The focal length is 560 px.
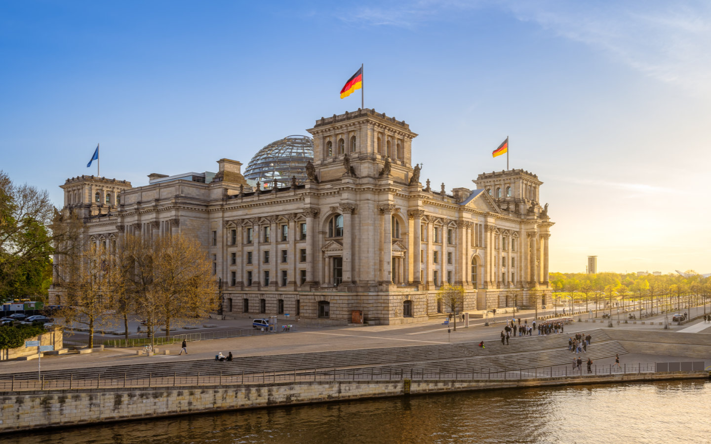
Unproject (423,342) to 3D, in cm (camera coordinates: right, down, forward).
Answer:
(696, 1229, 5694)

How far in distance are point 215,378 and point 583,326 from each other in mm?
55857

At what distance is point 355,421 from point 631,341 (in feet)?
156

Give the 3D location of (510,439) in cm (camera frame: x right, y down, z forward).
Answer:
(973, 1363, 3506)

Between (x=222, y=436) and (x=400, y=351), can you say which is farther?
(x=400, y=351)

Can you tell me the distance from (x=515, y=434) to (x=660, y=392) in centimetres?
2164

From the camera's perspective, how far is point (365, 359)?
49.3m

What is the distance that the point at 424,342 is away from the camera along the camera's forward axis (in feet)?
188

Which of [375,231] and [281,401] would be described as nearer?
[281,401]

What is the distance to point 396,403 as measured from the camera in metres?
43.0

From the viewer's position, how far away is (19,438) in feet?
111

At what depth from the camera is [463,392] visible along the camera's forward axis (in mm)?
46812

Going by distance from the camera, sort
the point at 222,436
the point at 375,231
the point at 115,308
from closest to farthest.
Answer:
the point at 222,436 → the point at 115,308 → the point at 375,231

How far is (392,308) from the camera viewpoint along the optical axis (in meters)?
75.4

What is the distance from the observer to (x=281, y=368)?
45.4 metres

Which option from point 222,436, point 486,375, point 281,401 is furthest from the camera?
point 486,375

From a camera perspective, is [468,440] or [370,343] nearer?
[468,440]

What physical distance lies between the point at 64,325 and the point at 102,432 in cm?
2352

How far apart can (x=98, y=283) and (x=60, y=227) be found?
14.7 metres

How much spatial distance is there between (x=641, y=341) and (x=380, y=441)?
49539 millimetres

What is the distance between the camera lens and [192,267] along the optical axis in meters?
65.4

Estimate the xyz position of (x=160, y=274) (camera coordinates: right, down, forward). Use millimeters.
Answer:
(-21751, 5817, 62469)

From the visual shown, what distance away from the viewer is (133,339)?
59156mm
